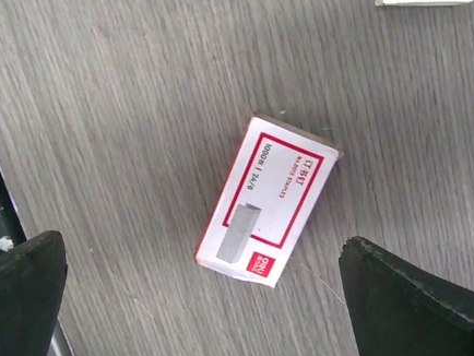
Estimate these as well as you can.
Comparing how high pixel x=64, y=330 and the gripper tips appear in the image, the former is lower.
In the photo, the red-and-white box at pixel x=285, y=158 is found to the right of the gripper.
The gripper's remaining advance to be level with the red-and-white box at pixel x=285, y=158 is 0.046 m.
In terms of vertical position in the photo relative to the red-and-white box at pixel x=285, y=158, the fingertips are further down.
